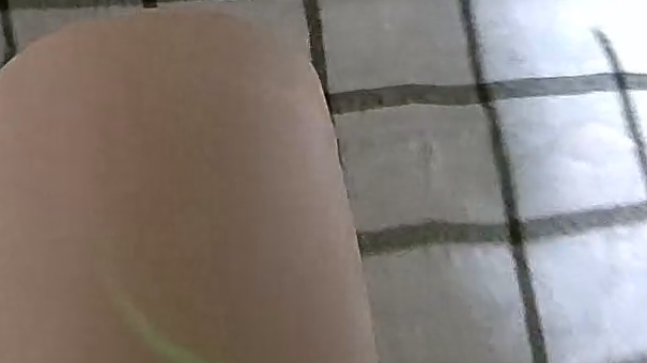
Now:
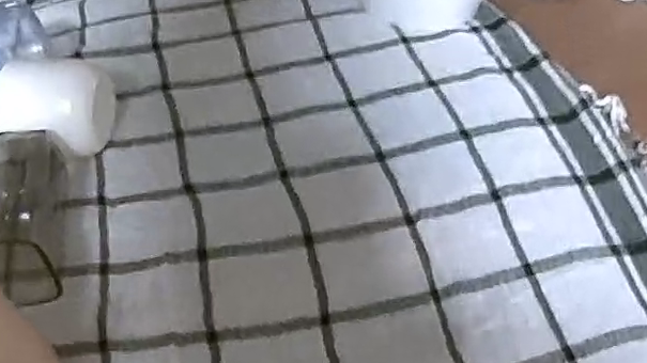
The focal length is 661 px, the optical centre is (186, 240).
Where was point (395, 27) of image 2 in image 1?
[603, 41]
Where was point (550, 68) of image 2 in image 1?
out of view
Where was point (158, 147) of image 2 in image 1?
hidden
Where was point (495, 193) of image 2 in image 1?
out of view
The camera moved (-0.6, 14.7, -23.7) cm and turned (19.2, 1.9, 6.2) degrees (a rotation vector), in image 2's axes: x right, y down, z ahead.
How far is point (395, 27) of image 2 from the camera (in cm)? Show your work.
Same point in image 1: (603, 41)
Lens distortion: too large to triangulate
Depth by eye ~ 48.2 cm
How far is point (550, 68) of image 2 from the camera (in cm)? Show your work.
Same point in image 1: out of view, so can't triangulate
Depth by eye ~ 41.3 cm
